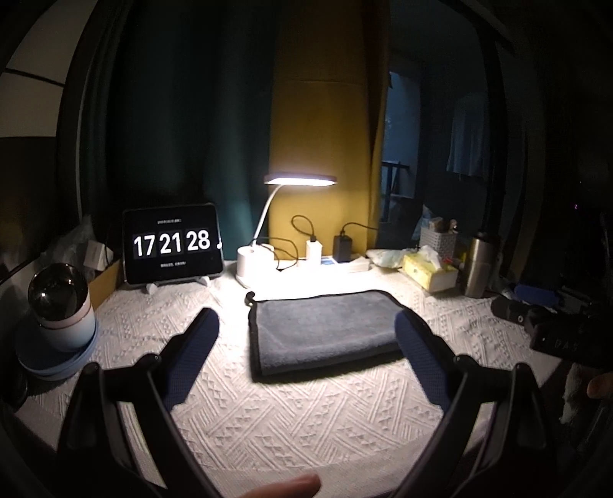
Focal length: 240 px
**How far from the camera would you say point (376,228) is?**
69.5cm.

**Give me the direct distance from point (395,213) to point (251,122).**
224.3cm.

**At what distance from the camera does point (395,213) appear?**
245.1cm.

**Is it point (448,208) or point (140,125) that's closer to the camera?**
Point (140,125).

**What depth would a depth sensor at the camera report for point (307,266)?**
60.0cm.

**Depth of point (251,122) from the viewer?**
51.5cm.

